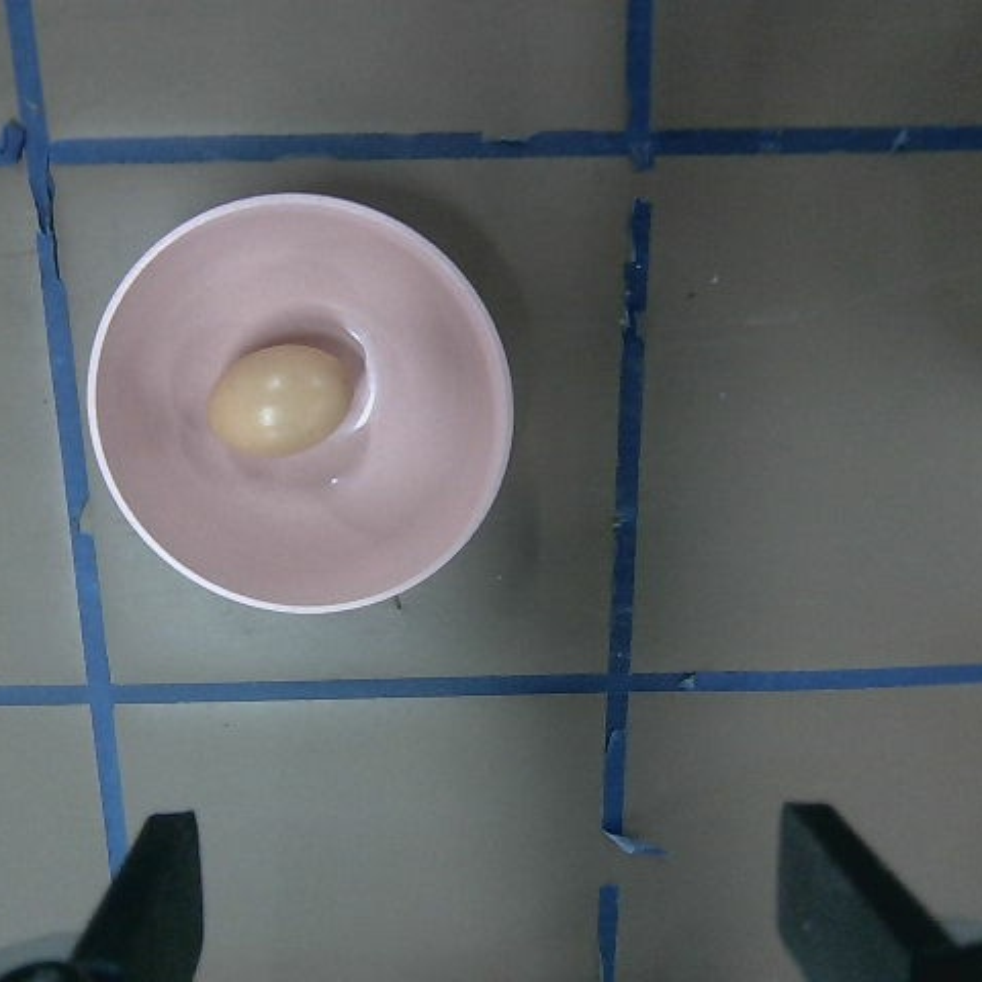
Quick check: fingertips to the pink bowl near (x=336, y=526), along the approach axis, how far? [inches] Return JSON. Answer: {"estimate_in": 8.5}
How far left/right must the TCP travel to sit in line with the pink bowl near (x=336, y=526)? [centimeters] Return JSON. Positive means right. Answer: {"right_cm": -4.1}
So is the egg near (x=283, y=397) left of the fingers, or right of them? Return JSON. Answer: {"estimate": "left"}
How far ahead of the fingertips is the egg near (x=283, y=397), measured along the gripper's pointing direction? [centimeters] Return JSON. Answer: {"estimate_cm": 19.3}
